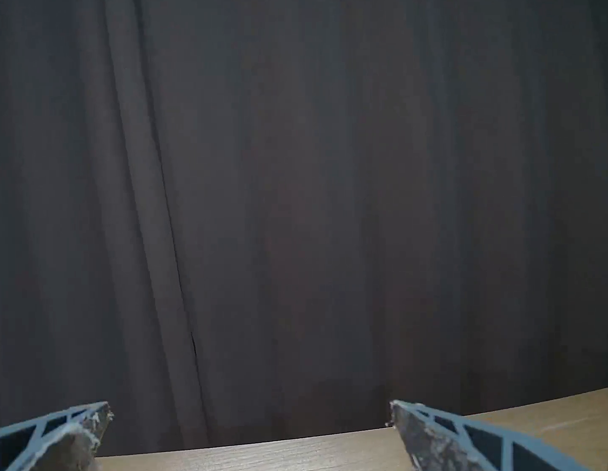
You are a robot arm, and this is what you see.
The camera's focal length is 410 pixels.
The surface at (453, 55) appears at a camera distance of 0.907 metres.
The surface at (180, 250) appears at a camera distance of 0.901 metres.
The surface at (410, 214) lies at roughly 0.924 metres from the camera.
Comparing how far the surface at (319, 467) and the surface at (405, 312) are from the camera, the nearer is the surface at (319, 467).
The actual distance between the surface at (453, 55) and the surface at (405, 312) is close to 0.568 metres.
distance from the surface at (319, 467) to the surface at (180, 250) is roughly 0.656 metres
Going straight from the surface at (410, 214) to the surface at (13, 5) covers 1.014 metres.
